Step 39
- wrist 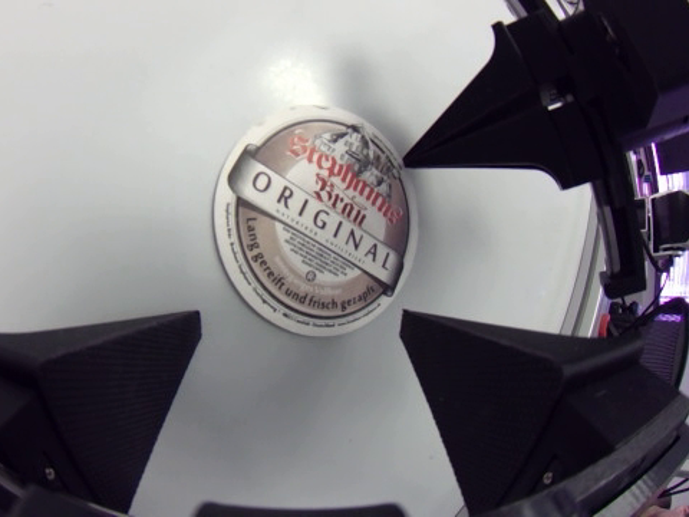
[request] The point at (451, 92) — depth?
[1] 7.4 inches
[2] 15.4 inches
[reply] 1
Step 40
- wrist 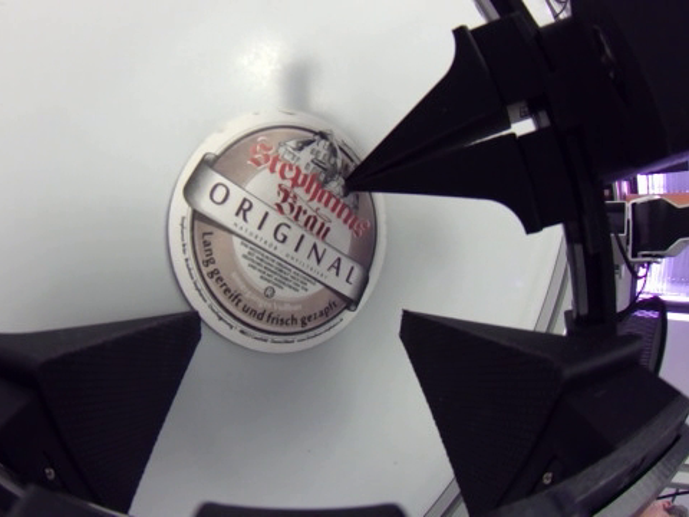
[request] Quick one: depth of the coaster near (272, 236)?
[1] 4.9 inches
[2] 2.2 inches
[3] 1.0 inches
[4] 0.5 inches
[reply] 1
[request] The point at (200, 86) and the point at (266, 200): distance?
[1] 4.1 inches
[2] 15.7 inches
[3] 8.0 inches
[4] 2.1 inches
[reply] 4
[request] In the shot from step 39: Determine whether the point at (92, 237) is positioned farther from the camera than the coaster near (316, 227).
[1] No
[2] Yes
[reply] 1
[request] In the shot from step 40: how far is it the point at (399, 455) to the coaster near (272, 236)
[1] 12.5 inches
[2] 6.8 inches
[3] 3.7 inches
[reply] 2
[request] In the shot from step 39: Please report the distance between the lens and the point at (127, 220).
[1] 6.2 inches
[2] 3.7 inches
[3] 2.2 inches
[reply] 2
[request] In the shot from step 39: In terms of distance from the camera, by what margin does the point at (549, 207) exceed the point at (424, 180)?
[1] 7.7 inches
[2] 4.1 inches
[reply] 2
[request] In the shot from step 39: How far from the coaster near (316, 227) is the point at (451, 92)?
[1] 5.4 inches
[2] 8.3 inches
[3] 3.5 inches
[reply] 1
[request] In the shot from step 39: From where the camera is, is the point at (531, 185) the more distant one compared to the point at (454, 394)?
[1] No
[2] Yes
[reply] 2
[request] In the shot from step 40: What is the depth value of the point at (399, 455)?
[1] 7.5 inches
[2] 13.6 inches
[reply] 1
